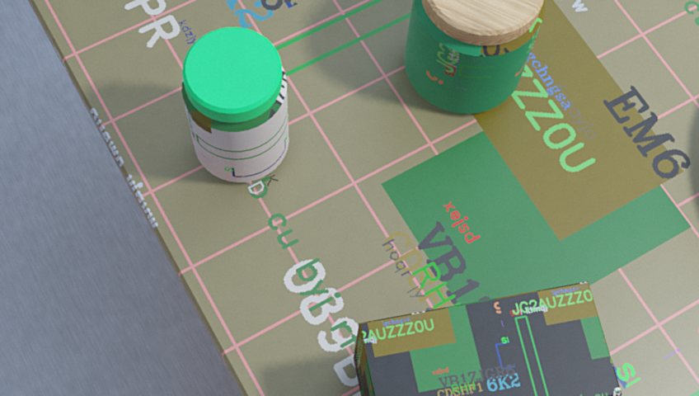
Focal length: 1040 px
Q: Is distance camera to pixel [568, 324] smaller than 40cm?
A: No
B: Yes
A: A: No
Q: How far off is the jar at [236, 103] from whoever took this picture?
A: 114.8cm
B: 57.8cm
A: B: 57.8cm
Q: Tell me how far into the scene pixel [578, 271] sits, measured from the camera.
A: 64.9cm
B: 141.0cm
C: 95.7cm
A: A: 64.9cm
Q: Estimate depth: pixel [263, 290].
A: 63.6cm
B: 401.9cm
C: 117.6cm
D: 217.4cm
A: A: 63.6cm
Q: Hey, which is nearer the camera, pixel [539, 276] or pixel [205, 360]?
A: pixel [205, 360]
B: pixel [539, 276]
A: B: pixel [539, 276]
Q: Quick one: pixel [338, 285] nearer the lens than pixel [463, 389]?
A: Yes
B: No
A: B: No
